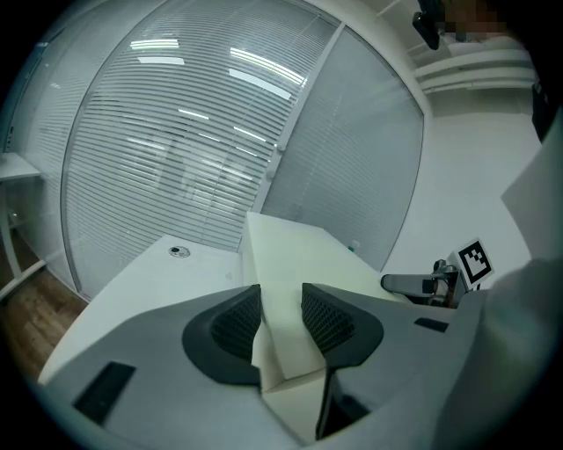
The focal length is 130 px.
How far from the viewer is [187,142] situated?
0.365 meters

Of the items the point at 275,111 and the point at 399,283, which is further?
the point at 275,111

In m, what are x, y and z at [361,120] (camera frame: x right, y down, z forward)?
(0.415, -0.540, 0.538)

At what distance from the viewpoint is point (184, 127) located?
1.124ft

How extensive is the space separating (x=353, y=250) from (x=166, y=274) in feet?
2.126

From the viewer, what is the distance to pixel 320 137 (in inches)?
19.85

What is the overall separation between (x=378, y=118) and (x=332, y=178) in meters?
0.548

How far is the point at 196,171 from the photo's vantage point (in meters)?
0.403

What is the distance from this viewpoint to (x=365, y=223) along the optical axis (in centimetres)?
71.7

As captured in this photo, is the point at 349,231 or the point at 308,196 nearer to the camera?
the point at 308,196

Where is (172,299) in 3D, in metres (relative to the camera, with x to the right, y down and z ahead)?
(-0.226, 0.158, 0.205)

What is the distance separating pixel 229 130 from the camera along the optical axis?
15.66 inches

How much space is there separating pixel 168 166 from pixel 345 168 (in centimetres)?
74.1

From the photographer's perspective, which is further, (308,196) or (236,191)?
(308,196)

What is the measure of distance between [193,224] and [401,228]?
1.396 metres

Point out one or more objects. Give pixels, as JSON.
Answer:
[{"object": "board", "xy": [289, 250]}]

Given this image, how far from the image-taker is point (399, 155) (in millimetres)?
687

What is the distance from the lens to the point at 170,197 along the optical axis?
39.2 centimetres
